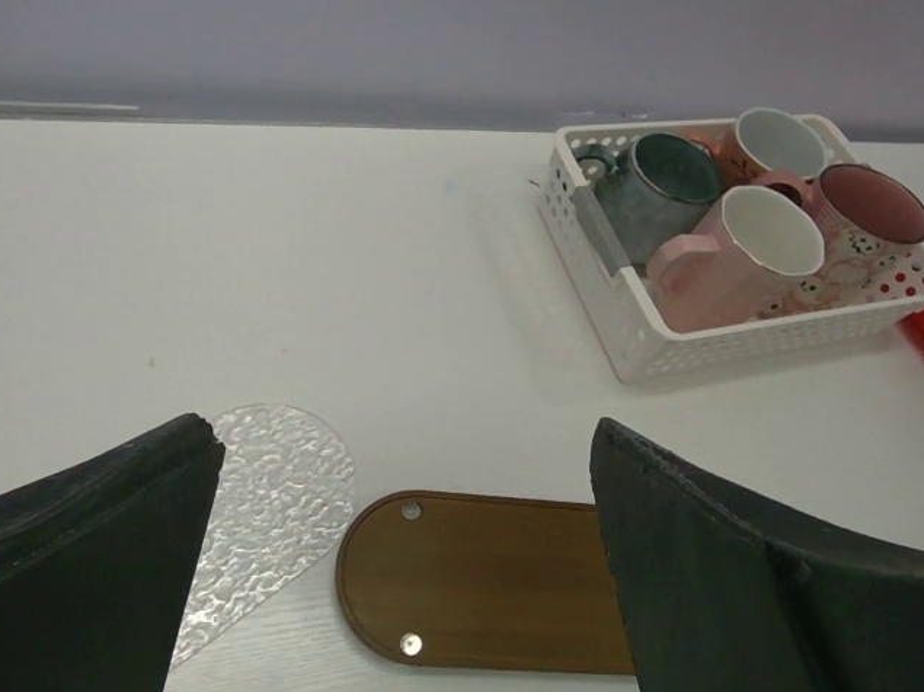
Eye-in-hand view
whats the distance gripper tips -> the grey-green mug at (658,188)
0.412 m
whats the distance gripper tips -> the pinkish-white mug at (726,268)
0.377 m
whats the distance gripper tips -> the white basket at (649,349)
0.335 m
